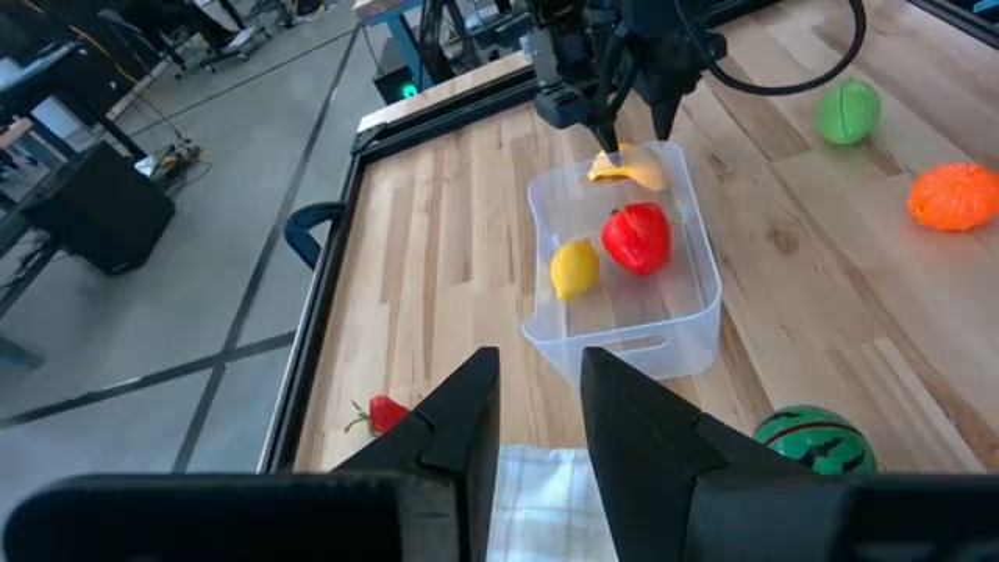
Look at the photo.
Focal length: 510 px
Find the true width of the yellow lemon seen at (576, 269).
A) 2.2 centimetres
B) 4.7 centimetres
B
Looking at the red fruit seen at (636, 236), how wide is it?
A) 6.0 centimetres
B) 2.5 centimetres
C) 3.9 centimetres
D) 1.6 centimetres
A
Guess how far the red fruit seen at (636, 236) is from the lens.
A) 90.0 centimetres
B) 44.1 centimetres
B
